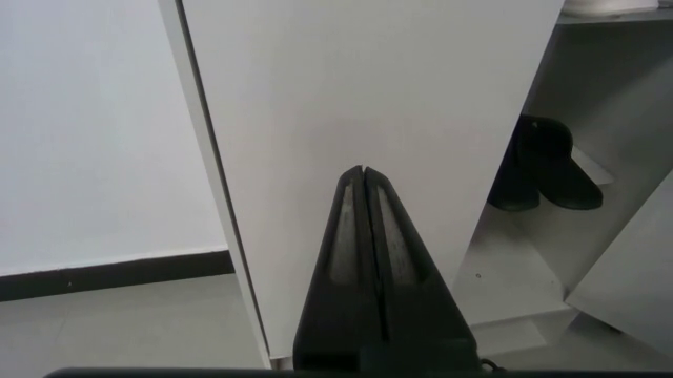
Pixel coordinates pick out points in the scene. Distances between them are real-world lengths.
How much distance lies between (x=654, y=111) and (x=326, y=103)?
407 millimetres

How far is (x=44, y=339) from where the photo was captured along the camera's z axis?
62.2 cm

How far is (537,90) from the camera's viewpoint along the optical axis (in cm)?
57.5

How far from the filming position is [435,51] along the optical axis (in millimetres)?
219

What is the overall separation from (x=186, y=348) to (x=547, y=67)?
2.540ft

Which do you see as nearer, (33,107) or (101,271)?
(33,107)

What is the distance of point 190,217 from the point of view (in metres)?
0.625

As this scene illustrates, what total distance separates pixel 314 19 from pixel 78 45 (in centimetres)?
39.8

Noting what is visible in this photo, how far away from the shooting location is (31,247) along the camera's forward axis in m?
0.609

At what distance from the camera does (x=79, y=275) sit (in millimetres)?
658

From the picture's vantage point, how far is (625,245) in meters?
0.424

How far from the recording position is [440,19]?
0.680ft

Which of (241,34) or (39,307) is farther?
(39,307)

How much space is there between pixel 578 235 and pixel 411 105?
43.2cm

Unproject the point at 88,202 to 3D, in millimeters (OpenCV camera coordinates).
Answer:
(-410, 15, 570)

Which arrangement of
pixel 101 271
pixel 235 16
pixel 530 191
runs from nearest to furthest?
pixel 235 16 < pixel 530 191 < pixel 101 271

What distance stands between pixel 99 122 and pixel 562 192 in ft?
2.027

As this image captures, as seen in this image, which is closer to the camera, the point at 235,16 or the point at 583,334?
the point at 235,16

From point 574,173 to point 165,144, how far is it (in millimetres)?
568

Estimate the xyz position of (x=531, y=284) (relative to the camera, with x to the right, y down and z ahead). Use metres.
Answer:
(0.323, 0.149, 0.562)

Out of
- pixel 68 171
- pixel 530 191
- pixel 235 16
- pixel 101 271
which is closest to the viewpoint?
pixel 235 16

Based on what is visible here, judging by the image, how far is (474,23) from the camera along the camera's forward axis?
0.213 m

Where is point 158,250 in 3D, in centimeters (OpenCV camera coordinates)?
(-33.9, 11.0, 65.8)
